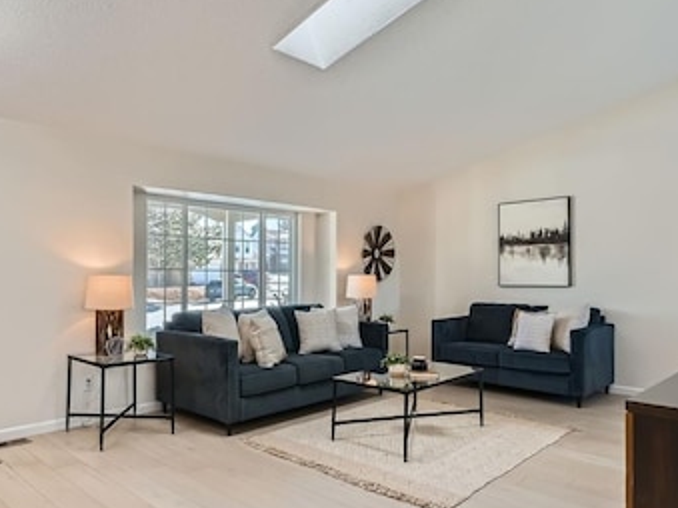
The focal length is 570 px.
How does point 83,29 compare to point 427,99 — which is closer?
point 83,29

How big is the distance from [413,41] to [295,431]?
278 centimetres

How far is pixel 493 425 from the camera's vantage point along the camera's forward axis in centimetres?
447

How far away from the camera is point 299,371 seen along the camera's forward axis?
450 centimetres

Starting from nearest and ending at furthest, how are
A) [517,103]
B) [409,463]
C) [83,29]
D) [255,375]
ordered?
[83,29] < [409,463] < [255,375] < [517,103]

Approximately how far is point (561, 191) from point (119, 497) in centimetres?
510

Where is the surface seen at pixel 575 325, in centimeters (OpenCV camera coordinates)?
(205, 65, 553)

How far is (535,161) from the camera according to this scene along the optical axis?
21.0 feet

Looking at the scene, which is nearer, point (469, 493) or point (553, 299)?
point (469, 493)

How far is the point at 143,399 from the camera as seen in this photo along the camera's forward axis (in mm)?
4401

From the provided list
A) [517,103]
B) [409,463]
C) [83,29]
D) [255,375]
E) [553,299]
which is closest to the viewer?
[83,29]

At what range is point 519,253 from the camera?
6.45 m

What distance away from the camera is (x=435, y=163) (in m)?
6.43

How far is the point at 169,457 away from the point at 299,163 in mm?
3099

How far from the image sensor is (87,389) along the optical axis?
4.04 metres

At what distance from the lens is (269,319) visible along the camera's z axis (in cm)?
474

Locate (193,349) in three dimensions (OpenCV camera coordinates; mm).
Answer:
(-1104, 715, 4145)

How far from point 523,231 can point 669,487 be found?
4848mm

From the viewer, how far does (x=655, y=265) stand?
5700 mm

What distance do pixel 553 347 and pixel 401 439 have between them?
7.12 ft

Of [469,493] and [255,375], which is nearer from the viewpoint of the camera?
[469,493]

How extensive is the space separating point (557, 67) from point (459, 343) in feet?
8.71

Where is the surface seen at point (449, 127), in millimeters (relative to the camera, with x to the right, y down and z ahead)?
(940, -1131, 5499)
